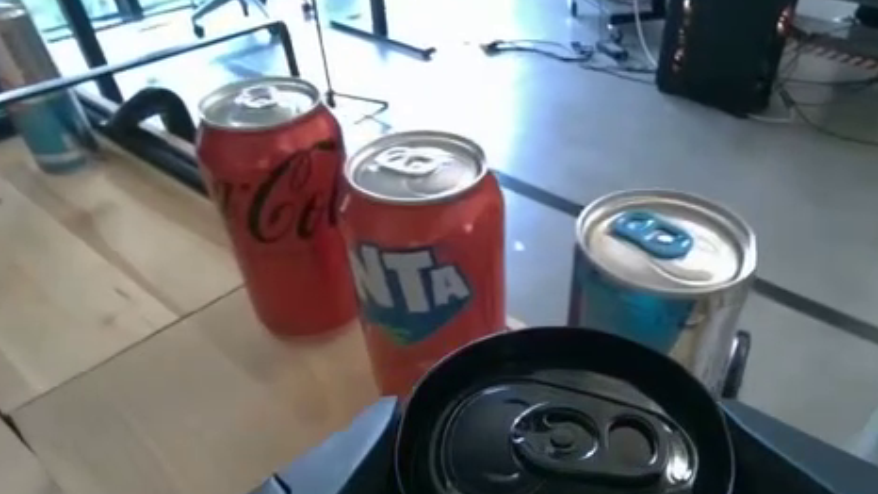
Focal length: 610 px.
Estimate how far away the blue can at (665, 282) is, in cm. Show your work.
Actual span ≈ 4.9 cm
Edges: (574, 255), (742, 305)
Span in the image = √((742 - 574)² + (305 - 255)²) = 175 px
Depth = focal length · actual span / span in the image = 610 · 4.9 / 175 = 17.1 cm
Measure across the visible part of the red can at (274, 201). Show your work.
Actual span ≈ 12.6 cm
Edges: (265, 78), (284, 333)
Span in the image = √((284 - 265)² + (333 - 78)²) = 256 px
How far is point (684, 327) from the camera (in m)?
0.166
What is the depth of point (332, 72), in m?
2.967
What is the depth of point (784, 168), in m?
2.276
